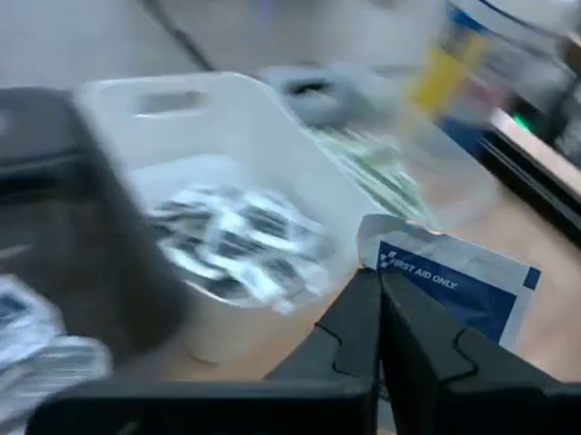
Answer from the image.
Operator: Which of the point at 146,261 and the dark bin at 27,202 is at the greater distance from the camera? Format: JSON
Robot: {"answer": "dark bin at 27,202"}
